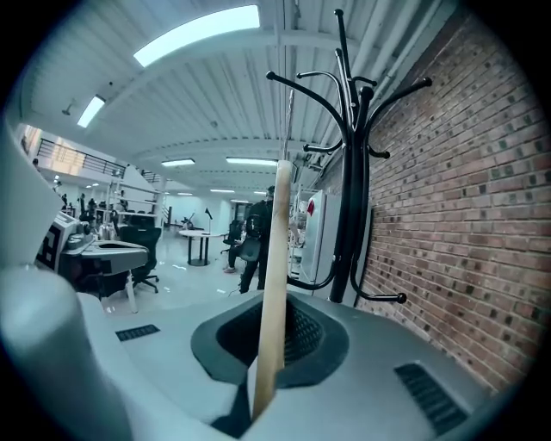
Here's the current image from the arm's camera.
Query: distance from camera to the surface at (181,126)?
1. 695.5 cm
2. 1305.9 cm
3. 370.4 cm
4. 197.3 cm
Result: 4
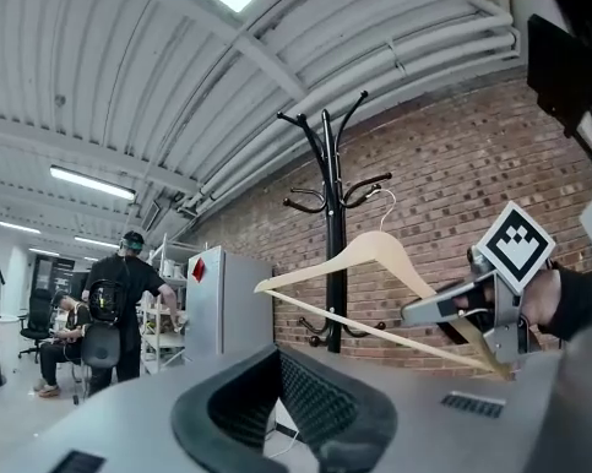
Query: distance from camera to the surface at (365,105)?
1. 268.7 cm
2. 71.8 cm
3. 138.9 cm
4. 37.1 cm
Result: 3
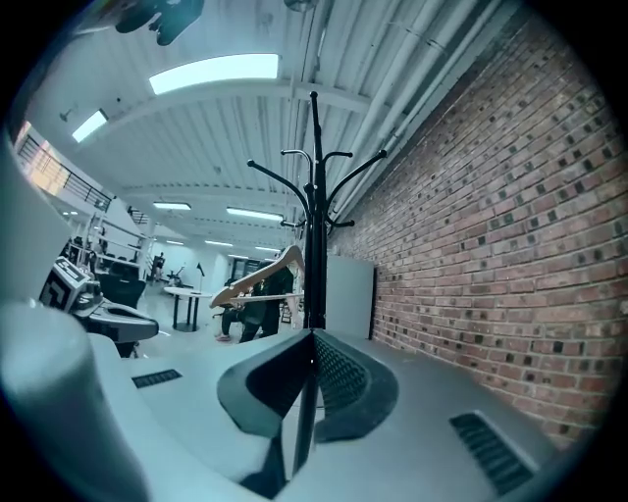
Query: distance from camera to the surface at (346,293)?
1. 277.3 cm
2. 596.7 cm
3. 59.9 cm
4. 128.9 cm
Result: 4
